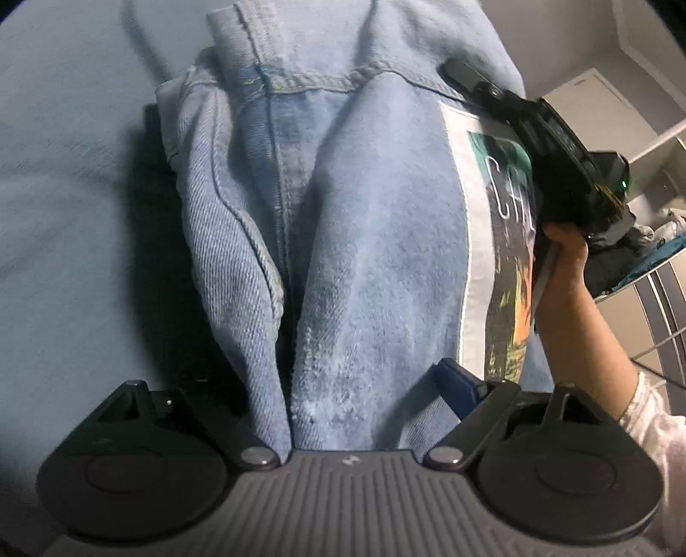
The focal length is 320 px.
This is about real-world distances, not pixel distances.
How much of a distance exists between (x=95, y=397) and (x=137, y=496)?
9.4 cm

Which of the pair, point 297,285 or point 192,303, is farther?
point 192,303

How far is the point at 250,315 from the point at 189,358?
0.255ft

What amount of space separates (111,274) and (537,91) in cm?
314.6

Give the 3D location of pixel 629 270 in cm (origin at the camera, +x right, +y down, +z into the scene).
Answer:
(145.2, -9.4, 122.0)

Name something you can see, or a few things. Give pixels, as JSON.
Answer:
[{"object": "blue fleece bed cover", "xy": [73, 223]}, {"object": "light blue denim jacket", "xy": [377, 240]}]

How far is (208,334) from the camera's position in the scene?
0.540 feet

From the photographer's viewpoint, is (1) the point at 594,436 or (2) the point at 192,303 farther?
(2) the point at 192,303

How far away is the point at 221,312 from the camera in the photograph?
3.93 inches

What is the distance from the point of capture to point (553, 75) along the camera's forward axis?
6.330 feet

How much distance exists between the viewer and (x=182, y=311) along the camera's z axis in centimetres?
15.7

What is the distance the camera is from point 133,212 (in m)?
0.148

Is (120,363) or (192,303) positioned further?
(192,303)

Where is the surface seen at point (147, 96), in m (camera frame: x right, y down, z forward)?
(-0.155, -0.146, 0.176)

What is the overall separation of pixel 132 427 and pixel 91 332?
8.2cm

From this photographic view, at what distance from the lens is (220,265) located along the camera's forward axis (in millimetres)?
99

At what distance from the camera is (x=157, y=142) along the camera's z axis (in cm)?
17.5

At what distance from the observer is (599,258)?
1355mm
